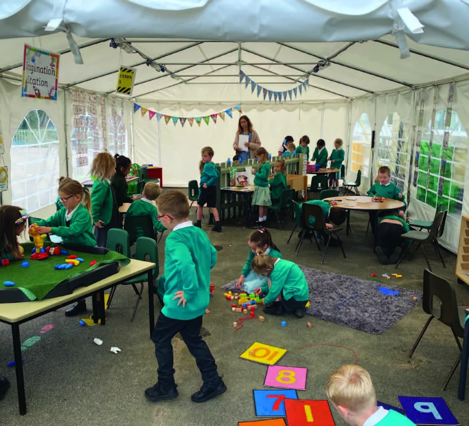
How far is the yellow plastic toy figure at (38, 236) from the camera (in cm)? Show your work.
Opposite edges: (31, 224), (40, 251)
Physical size ≈ 22.9 cm
Size in pixels = sqrt((40 - 31)^2 + (251 - 224)^2) = 28 px
Focal length ≈ 450 px
Distance from the camera = focal length * physical size / size in pixels = 450 * 22.9 / 28 = 368.0 cm
